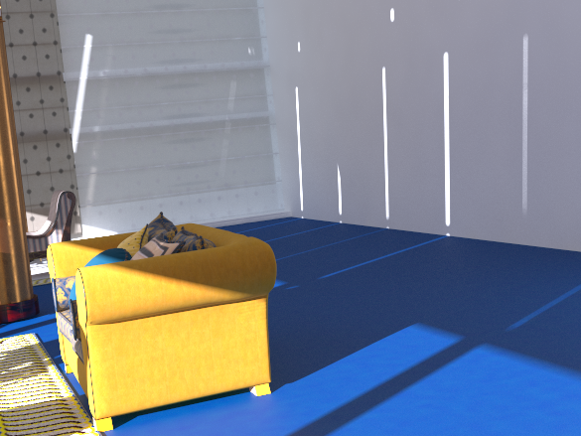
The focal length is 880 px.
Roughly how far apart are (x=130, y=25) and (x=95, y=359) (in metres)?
10.6

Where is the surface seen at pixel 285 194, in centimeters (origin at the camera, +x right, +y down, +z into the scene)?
(-8, -42, 1525)

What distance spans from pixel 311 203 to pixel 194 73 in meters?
2.92

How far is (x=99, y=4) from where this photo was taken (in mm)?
14016

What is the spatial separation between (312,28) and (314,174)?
2.29 metres

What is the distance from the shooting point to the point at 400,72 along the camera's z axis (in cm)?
1101

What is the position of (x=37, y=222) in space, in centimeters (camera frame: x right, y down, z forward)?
(-396, 7, 1399)

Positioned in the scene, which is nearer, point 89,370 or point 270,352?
point 89,370

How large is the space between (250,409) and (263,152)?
35.5ft

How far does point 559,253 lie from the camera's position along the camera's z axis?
27.3 ft

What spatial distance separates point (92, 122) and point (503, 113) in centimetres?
730

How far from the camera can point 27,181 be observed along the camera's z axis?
13.9 meters

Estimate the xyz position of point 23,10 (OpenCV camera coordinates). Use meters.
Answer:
(-4.14, -3.22, 13.74)

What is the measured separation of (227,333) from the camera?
4.67m

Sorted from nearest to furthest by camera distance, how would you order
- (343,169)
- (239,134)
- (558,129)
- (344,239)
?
(558,129), (344,239), (343,169), (239,134)

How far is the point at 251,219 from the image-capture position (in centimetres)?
1481

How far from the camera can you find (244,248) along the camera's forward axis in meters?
4.59

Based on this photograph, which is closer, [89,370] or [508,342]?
[89,370]

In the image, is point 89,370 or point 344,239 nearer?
point 89,370

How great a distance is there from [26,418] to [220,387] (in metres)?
1.07

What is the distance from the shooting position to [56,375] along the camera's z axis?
225 inches

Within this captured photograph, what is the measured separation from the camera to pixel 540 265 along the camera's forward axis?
7.79 metres

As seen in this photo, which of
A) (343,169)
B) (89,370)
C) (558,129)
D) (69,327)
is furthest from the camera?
(343,169)
